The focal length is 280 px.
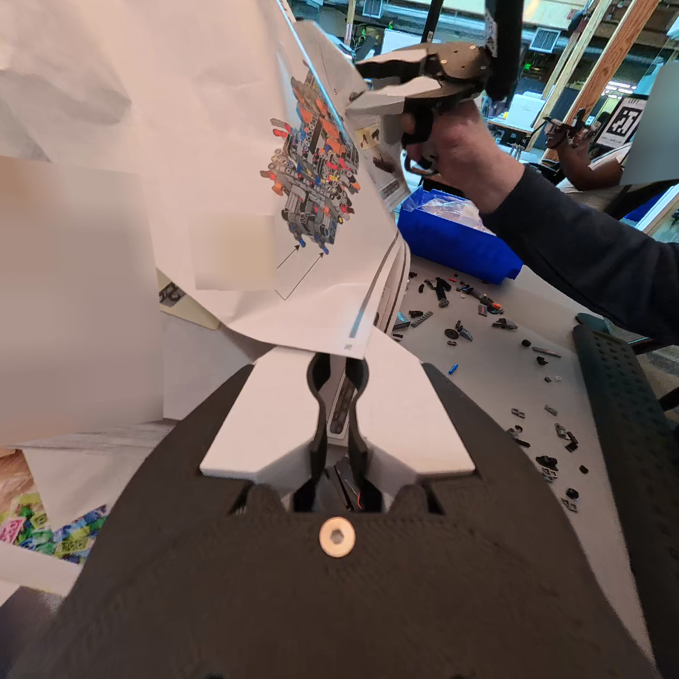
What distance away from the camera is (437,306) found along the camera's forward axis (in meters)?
0.548

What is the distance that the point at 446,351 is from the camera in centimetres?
45.9

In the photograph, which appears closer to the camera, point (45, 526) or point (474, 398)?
point (45, 526)

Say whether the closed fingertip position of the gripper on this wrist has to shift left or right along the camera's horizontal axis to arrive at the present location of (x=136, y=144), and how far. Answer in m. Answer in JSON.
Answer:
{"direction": "left", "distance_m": 0.083}

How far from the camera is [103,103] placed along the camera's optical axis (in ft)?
0.365

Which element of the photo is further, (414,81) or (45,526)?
(414,81)

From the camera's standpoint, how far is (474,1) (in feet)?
15.091

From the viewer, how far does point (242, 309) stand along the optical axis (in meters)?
0.127

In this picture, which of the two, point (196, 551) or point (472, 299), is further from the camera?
point (472, 299)

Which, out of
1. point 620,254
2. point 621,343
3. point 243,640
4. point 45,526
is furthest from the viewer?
point 621,343

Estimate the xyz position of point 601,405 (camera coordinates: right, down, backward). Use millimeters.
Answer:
(381, 96, -414)

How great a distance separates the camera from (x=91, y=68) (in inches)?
4.30

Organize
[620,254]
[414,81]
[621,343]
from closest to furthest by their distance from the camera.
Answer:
[414,81] → [620,254] → [621,343]

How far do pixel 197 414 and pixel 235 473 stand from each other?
0.023 m

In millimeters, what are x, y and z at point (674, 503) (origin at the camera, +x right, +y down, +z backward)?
(365, 179, -310)

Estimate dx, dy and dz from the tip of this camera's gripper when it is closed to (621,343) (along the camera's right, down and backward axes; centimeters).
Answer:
(52.4, 2.3, -37.7)

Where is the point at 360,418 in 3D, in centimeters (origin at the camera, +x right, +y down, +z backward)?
(0.5, 2.1, -7.6)

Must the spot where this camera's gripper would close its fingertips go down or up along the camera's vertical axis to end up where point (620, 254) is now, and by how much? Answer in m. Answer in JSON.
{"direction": "up", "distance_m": 0.092}

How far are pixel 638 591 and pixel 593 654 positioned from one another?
379 millimetres

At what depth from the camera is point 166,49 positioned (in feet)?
0.402

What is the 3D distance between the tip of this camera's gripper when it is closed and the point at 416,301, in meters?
0.427

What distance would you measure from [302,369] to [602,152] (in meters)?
3.021

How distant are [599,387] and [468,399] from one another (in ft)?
1.675

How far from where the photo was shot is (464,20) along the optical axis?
4847 millimetres

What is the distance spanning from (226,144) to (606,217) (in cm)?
46.5

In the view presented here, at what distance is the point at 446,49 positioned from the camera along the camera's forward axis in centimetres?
32.2

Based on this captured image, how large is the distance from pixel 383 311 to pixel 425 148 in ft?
0.939
